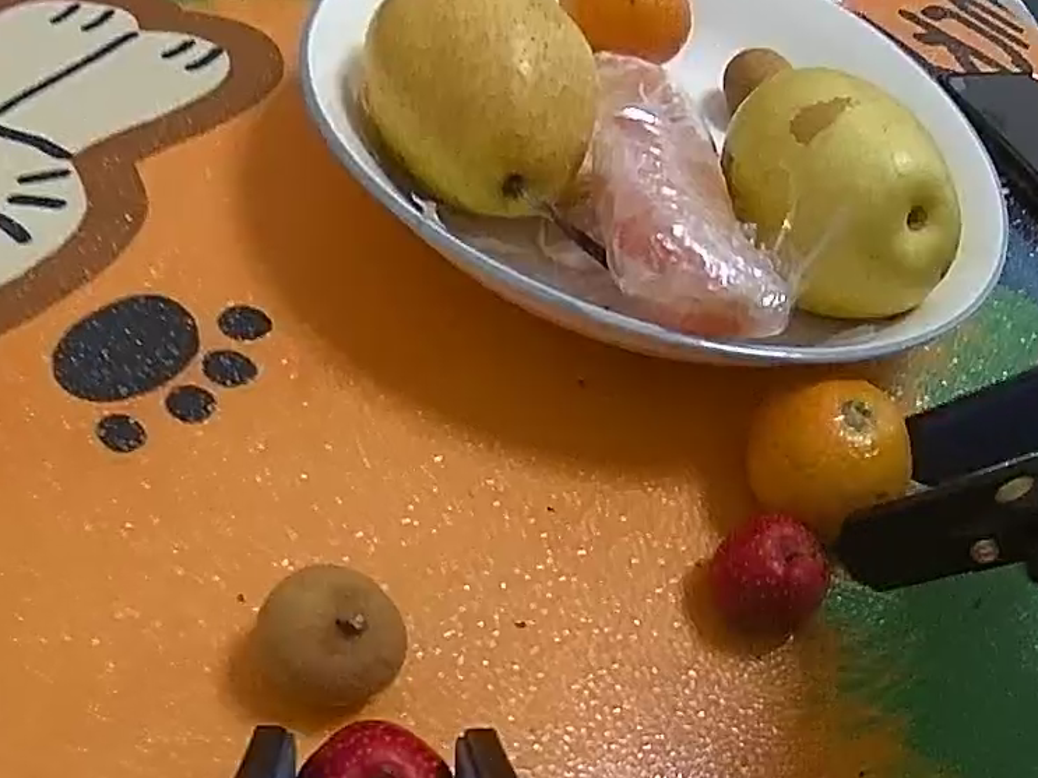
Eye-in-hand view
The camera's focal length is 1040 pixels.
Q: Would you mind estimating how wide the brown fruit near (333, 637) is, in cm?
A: The brown fruit near (333, 637): about 2.8 centimetres.
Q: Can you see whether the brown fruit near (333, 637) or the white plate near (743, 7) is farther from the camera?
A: The white plate is the more distant one.
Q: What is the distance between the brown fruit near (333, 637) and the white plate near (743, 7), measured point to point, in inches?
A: Just about 10.8 inches.
